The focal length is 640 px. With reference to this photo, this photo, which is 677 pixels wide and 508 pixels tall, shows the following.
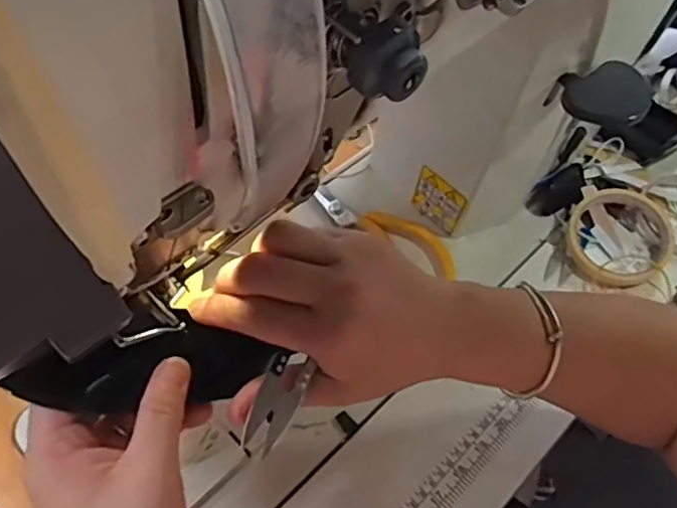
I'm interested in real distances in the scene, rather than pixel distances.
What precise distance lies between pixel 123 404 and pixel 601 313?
26.5 cm

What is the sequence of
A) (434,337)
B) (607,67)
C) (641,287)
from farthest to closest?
(641,287)
(607,67)
(434,337)

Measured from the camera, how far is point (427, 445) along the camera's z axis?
47.6 centimetres

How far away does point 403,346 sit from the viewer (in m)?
0.316

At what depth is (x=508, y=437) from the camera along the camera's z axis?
1.548 ft

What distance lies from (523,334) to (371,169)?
29.8cm

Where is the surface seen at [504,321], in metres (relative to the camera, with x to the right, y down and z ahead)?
(0.089, 0.036, 0.341)

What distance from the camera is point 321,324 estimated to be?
294mm

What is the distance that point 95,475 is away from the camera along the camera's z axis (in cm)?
28.1

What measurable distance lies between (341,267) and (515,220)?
35.7 centimetres

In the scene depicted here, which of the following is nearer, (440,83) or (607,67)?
(607,67)

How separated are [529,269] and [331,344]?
0.317 m

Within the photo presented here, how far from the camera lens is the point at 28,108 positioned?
13.1cm

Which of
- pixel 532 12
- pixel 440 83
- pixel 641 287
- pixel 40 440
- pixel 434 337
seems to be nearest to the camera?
pixel 40 440

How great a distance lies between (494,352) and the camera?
0.341 metres

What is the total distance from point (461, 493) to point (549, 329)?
0.173m

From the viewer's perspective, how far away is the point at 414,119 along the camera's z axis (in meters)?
0.533

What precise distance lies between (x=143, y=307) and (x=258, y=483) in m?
0.215

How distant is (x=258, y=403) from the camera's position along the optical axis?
0.303 metres

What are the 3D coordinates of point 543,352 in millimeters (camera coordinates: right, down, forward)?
(111, 53, 342)

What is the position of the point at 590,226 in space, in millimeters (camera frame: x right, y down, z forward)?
(231, -25, 576)

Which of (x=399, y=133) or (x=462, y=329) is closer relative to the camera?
(x=462, y=329)

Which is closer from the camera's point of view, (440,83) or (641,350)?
(641,350)
